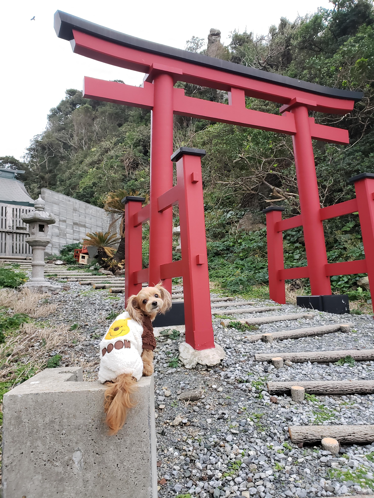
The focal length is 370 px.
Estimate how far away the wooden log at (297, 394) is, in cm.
268.0
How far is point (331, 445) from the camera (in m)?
2.097
